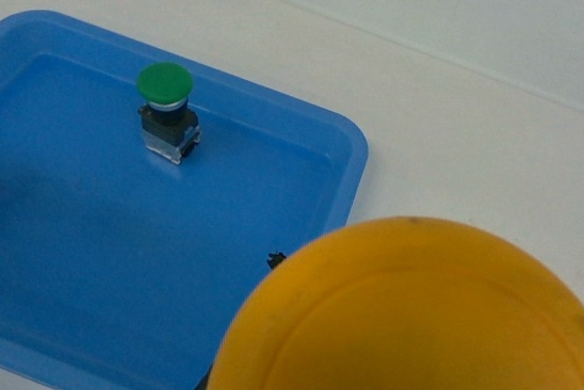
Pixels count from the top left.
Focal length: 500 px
Which direction should the green button at column 164, row 84 be pushed, toward the camera or away from the camera, so it ends up the same distance from the lens as the yellow cap at column 407, row 340? Answer in JSON.
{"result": "toward the camera"}

After a horizontal flip of the picture, which one should I tell a viewer is the rightmost, the yellow cap at column 407, row 340 or the green button at column 164, row 84? Answer in JSON.
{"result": "the green button"}

To carry something from the yellow cap at column 407, row 340 over to the green button at column 164, row 84, which direction in the camera image does the arm travel, left or right? Answer in JSON.
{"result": "left"}

